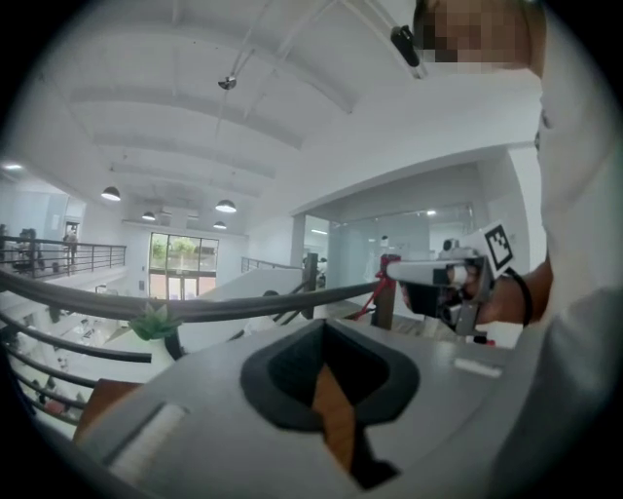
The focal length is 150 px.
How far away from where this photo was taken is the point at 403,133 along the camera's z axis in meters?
1.49

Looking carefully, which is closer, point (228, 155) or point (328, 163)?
point (328, 163)

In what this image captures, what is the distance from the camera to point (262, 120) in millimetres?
2569

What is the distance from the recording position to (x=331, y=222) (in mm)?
5045

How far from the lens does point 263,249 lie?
215.53 inches

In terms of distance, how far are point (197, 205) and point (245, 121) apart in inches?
199.86

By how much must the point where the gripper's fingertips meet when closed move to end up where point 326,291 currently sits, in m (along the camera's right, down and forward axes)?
(0.046, 0.248, 0.869)

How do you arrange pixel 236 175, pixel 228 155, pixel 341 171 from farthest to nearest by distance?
pixel 236 175
pixel 228 155
pixel 341 171

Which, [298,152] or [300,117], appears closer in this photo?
[300,117]

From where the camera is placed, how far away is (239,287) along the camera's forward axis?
206.2 centimetres

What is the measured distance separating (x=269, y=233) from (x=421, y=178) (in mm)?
5029

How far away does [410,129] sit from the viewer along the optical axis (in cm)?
141.1

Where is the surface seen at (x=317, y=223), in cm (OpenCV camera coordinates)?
(-3.2, -84.6, 505.5)

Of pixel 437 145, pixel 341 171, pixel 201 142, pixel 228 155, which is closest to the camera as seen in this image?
pixel 437 145

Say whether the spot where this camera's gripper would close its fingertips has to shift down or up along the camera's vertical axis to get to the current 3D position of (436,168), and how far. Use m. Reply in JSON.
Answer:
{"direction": "up", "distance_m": 1.023}

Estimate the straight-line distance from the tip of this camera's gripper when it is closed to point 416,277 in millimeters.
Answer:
141

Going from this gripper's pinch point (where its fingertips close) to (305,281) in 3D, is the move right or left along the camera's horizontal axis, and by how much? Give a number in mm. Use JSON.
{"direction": "left", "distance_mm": 292}

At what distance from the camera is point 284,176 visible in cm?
405.1

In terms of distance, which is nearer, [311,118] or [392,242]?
[311,118]

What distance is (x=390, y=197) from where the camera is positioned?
3.75 meters

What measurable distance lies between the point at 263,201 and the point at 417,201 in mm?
5077

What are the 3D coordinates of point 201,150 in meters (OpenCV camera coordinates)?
(-3.398, -2.814, 3.090)

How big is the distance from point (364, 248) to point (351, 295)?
3.54 m

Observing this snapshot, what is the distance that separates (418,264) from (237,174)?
5.67 meters

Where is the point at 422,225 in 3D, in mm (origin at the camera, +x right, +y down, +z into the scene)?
(2614, -561, 3221)

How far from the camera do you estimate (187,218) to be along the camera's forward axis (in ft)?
17.64

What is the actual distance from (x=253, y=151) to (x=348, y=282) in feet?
16.35
